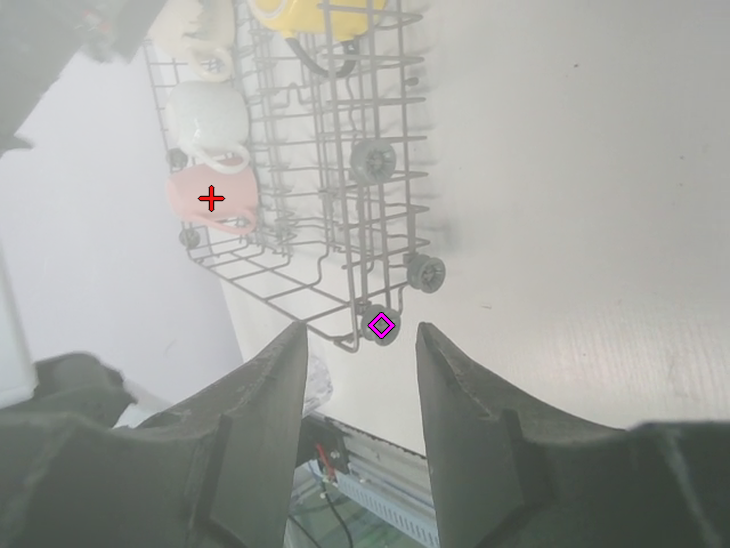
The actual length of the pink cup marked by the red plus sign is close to 4.7 inches.
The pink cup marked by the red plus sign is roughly 3.0 inches across.
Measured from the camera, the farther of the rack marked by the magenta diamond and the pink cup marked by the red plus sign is the pink cup.
